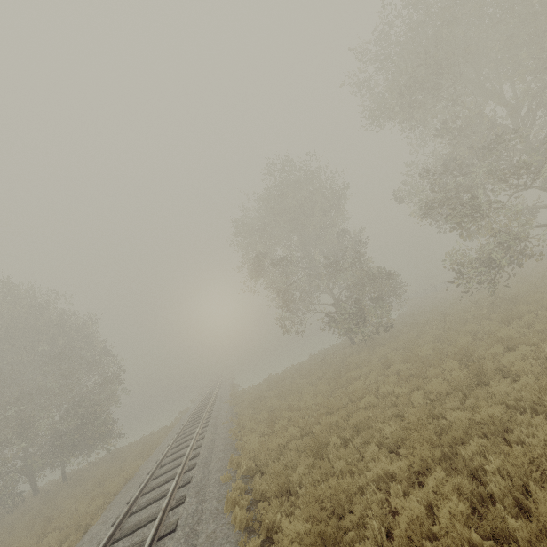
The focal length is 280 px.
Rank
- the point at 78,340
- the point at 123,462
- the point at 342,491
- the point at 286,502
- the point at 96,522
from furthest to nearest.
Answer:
the point at 78,340 → the point at 123,462 → the point at 96,522 → the point at 286,502 → the point at 342,491

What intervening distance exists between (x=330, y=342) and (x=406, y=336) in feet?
85.9

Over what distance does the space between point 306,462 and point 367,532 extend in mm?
3010

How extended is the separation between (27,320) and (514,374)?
28227 mm

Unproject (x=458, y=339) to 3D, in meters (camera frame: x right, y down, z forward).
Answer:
(8.29, 2.95, 12.76)

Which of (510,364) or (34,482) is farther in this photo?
(34,482)

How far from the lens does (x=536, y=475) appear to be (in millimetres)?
4292

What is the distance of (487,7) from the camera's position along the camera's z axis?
1368 cm

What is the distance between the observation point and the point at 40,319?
72.0 ft

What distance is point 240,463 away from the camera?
965cm

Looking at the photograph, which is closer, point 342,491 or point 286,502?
point 342,491

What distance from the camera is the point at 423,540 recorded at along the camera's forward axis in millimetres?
4301

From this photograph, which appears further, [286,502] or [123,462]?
[123,462]

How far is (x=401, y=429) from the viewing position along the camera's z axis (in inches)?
286

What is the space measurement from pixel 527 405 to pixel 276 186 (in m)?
20.8

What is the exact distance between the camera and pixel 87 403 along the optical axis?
871 inches

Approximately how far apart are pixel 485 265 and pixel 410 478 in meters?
12.0

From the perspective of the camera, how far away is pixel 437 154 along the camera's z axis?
2178 cm

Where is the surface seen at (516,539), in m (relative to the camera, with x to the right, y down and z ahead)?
(3.26, 3.56, 3.87)

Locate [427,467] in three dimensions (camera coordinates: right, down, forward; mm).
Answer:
(3322, 4172, 6181)

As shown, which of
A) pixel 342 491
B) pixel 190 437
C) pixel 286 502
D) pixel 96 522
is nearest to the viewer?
pixel 342 491
